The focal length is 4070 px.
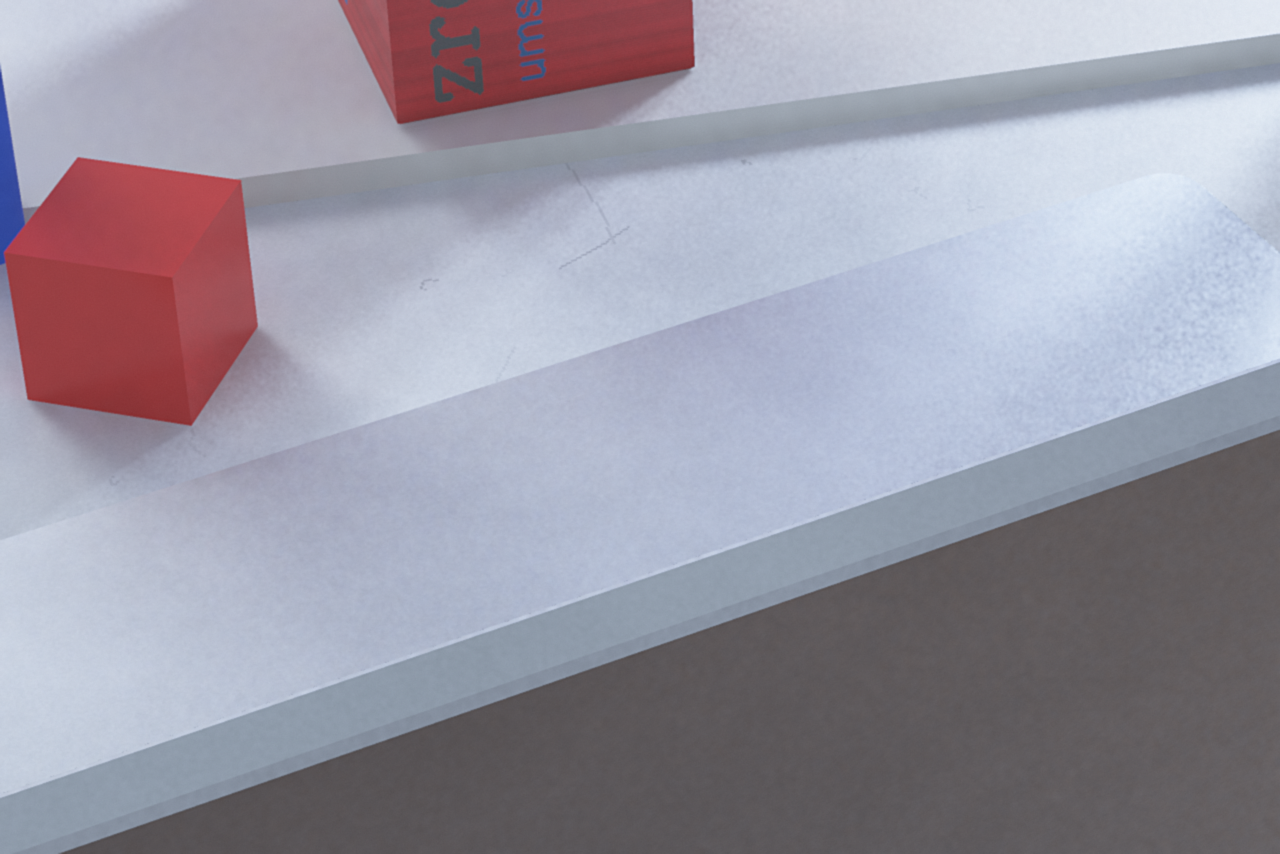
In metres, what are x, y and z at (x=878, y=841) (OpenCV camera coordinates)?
(0.026, 0.046, 0.452)

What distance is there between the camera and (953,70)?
871 millimetres

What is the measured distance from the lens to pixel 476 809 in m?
0.40

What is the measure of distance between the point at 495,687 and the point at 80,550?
0.36 metres

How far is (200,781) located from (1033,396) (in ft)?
1.34

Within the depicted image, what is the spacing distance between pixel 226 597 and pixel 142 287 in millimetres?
76

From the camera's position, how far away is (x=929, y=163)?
2.809ft

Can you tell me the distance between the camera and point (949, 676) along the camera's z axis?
0.43 m

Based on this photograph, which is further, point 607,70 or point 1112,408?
point 607,70

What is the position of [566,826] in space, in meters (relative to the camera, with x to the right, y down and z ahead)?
(-0.007, 0.041, 0.415)

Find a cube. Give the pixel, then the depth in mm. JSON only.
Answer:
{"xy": [132, 290], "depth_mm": 775}

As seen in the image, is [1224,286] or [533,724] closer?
[533,724]

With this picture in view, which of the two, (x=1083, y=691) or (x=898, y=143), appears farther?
(x=898, y=143)

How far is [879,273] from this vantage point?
803mm

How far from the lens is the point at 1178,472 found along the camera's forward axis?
0.41m

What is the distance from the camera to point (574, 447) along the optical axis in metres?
0.76

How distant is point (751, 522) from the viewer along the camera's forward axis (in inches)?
29.12

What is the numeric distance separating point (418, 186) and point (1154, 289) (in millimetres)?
161
